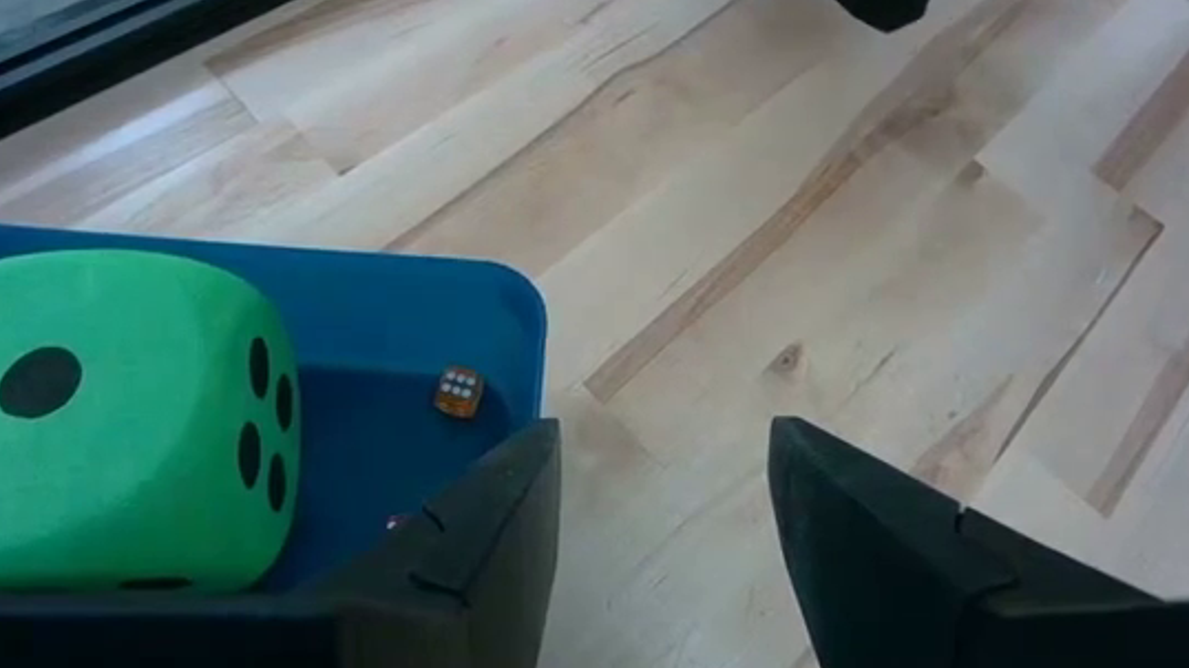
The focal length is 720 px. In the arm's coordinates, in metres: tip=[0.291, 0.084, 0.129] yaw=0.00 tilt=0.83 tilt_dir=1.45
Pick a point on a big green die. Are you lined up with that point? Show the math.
Big green die: pixel (89, 423)
Spot straight below the gripper: (579, 571)
Gap right in the image ≈ -0.119 m
Gap up in the image ≈ 0.018 m
Image right, in the arm's axes = (cos(yaw), sin(yaw)) = (cos(0.00), sin(0.00)) = (1.000, 0.000)
Image up, in the arm's axes = (-sin(yaw), cos(yaw)) = (0.000, 1.000)
Move = gap right × image right + gap up × image up = -0.119 × (1.000, 0.000) + 0.018 × (0.000, 1.000) = (-0.119, 0.018) m
New position = tip + move = (0.291, 0.084) + (-0.119, 0.018) = (0.172, 0.102) m
Length of the move = √((-0.119)² + 0.018²) = 0.120 m
Lined up (within 0.02 m)? 0.120 ≥ 0.02, so no
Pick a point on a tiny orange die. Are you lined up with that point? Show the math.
Tiny orange die: pixel (460, 392)
Spot straight below the gripper: (579, 571)
Gap right in the image ≈ -0.043 m
Gap up in the image ≈ 0.056 m
Image right, in the arm's axes = (cos(yaw), sin(yaw)) = (cos(0.00), sin(0.00)) = (1.000, 0.000)
Image up, in the arm's axes = (-sin(yaw), cos(yaw)) = (0.000, 1.000)
Move = gap right × image right + gap up × image up = -0.043 × (1.000, 0.000) + 0.056 × (0.000, 1.000) = (-0.043, 0.056) m
New position = tip + move = (0.291, 0.084) + (-0.043, 0.056) = (0.248, 0.140) m
Length of the move = √((-0.043)² + 0.056²) = 0.071 m
Lined up (within 0.02 m)? 0.071 ≥ 0.02, so no
